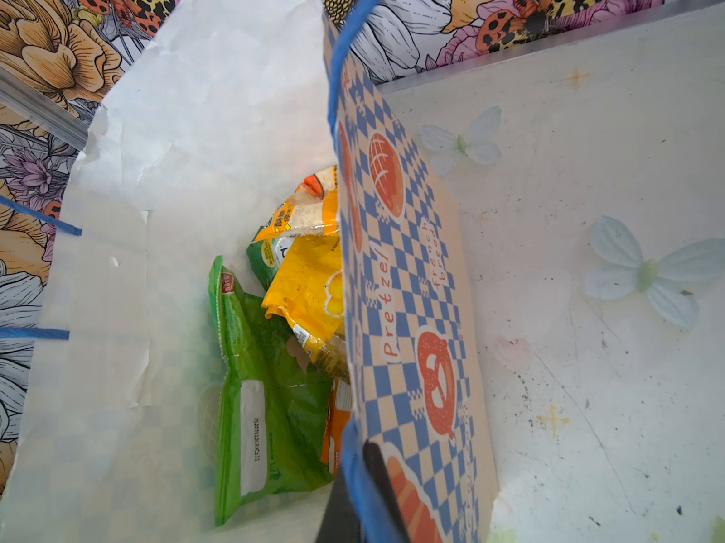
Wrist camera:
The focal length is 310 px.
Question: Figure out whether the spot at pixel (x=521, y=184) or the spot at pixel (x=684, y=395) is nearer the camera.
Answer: The spot at pixel (x=684, y=395)

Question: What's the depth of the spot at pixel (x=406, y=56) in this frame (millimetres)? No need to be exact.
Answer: 477 millimeters

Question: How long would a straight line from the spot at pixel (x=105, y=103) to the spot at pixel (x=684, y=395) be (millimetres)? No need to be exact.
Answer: 477 millimeters

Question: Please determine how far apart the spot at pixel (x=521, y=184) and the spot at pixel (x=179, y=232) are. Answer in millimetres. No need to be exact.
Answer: 362 millimeters

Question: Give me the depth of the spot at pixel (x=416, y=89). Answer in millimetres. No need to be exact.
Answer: 467 millimeters

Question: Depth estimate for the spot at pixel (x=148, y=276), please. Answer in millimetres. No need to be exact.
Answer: 227 millimeters

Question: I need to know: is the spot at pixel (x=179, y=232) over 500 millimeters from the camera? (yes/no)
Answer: No

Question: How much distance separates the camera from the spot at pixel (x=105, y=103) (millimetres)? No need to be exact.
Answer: 195 millimeters

